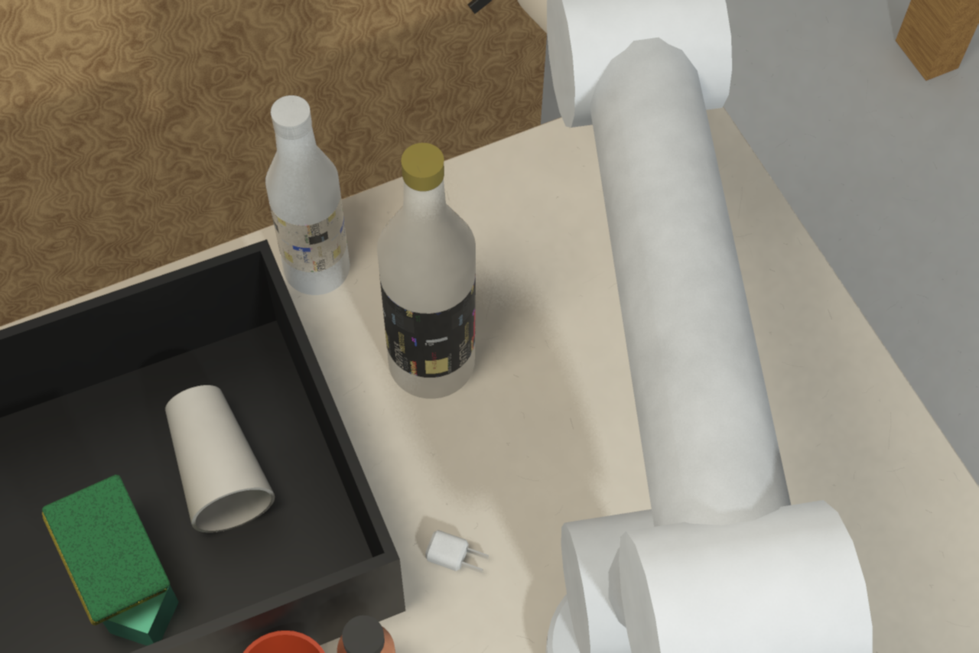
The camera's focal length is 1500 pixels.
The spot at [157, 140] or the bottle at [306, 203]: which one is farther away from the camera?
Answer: The spot at [157, 140].
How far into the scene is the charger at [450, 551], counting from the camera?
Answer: About 121 cm.
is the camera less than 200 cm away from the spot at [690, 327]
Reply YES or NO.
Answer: YES.
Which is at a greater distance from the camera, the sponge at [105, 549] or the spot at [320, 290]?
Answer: The spot at [320, 290].
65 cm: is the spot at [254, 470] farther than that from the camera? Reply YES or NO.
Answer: YES.
